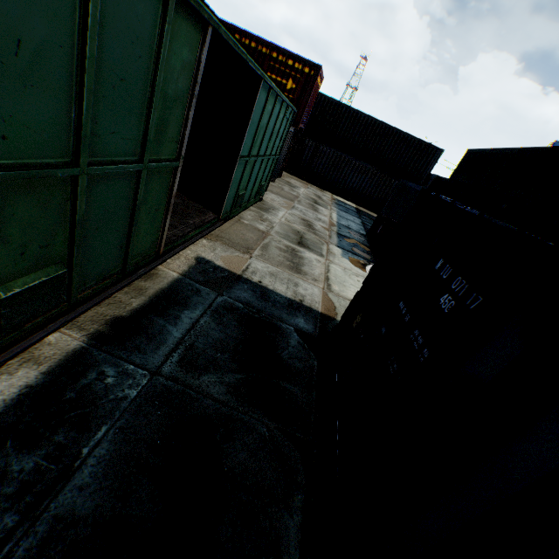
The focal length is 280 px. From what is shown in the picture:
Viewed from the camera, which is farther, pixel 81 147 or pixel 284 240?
pixel 284 240

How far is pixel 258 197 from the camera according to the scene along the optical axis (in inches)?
413

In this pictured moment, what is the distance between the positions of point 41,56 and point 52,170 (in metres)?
0.71

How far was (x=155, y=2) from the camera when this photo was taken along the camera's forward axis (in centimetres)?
239

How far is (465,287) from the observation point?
82.7 inches

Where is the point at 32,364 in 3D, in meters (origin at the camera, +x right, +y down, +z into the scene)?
(-2.38, 0.82, 2.70)

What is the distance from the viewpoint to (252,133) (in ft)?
21.4

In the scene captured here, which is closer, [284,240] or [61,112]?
[61,112]

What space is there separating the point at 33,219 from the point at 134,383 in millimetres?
1774

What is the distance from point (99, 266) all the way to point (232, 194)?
4.50 m

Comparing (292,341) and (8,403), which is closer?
(8,403)

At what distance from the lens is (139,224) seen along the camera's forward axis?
143 inches

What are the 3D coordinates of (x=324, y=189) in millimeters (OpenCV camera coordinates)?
(3583, -7202, 22266)

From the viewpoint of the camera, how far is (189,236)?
5523 mm

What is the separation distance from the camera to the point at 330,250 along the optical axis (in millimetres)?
9531

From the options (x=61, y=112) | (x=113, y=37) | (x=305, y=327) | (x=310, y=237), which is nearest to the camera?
(x=61, y=112)

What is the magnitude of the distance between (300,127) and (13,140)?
16021mm

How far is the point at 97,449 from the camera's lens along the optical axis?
7.66ft

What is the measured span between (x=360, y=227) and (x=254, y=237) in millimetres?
8972

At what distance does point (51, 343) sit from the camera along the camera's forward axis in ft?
9.67

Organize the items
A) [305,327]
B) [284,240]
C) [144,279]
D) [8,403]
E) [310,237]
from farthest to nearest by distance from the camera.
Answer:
1. [310,237]
2. [284,240]
3. [305,327]
4. [144,279]
5. [8,403]

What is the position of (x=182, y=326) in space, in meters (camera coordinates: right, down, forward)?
(-1.34, 0.65, 3.89)

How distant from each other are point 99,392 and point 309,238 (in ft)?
26.0
